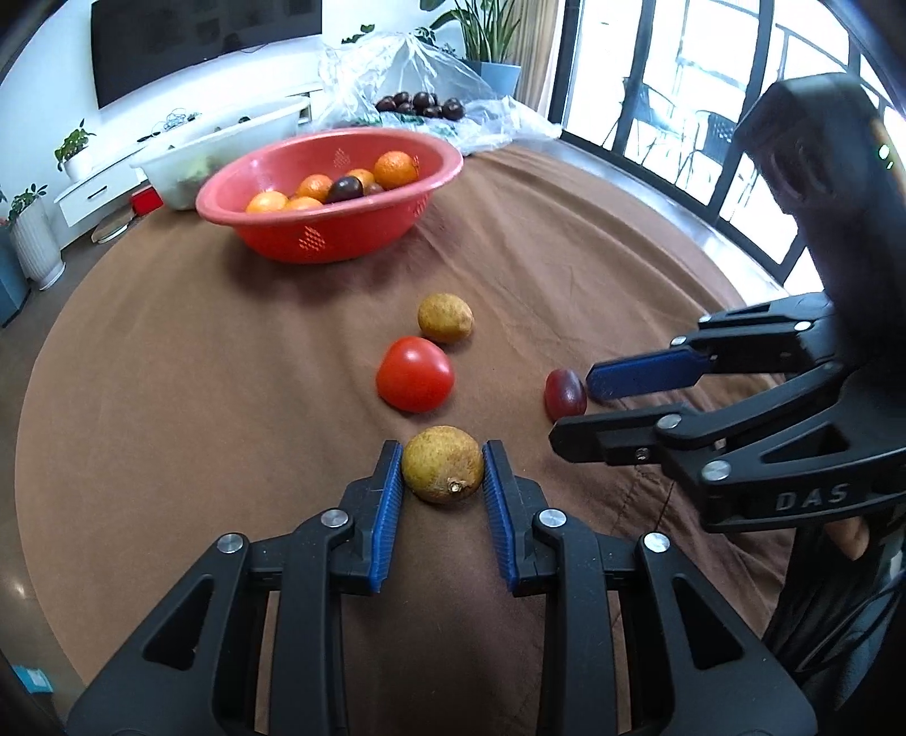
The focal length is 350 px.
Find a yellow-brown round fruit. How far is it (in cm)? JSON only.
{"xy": [443, 465], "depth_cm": 11.0}
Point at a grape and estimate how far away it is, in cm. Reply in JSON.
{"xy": [564, 391], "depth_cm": 15.1}
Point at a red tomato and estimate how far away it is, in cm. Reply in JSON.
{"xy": [415, 374], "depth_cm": 14.2}
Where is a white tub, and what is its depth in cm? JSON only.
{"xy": [187, 153], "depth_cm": 21.8}
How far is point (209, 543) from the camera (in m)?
0.107
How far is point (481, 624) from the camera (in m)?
0.099
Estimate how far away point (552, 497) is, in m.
0.133
